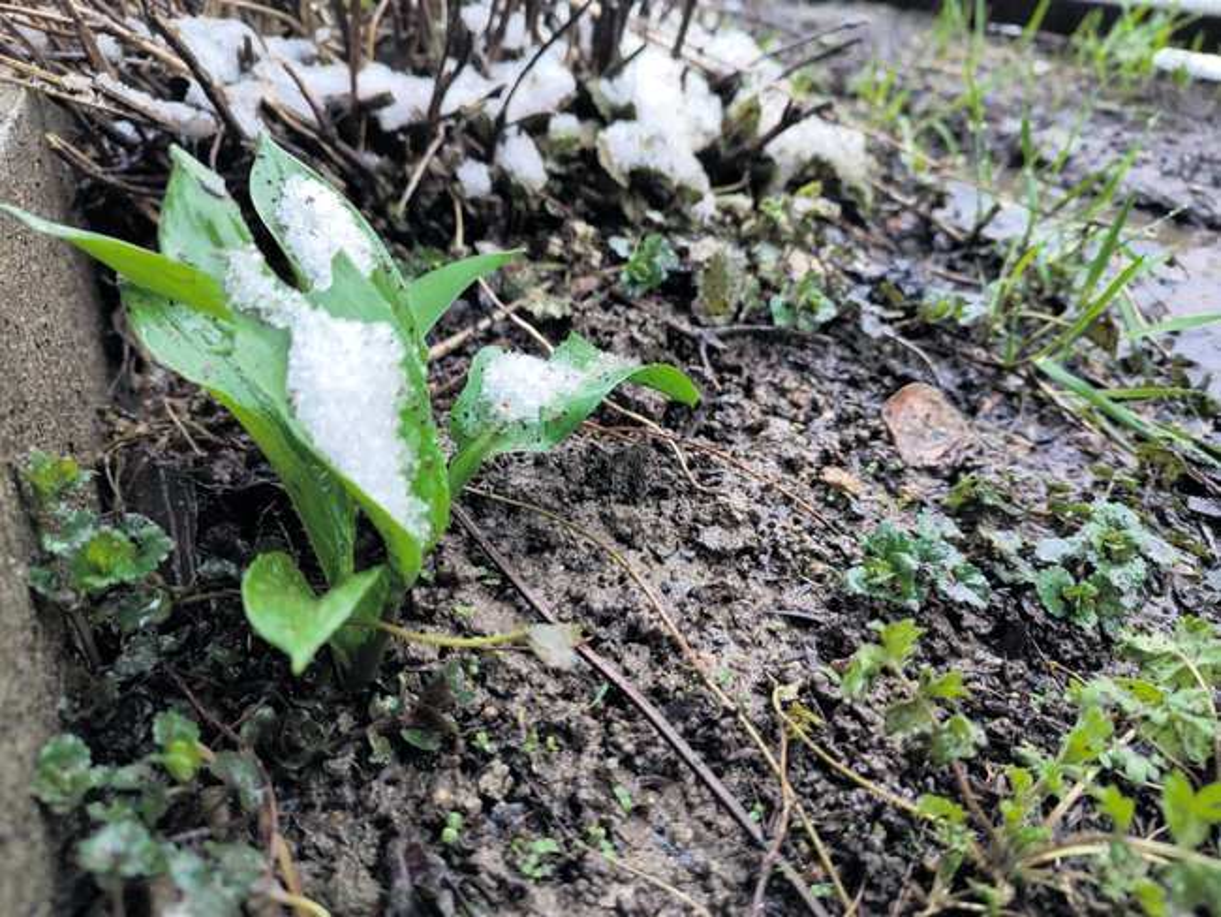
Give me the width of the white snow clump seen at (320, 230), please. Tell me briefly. Just about 0.020 meters.
